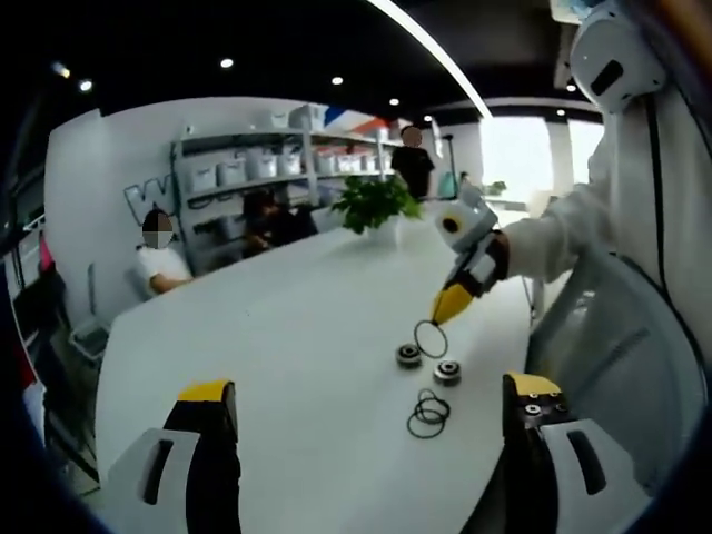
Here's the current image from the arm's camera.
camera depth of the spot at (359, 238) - 47 in
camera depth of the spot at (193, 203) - 76 in
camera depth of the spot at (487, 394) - 10 in
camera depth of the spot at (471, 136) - 166 in
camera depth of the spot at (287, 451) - 8 in
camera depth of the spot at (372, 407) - 10 in
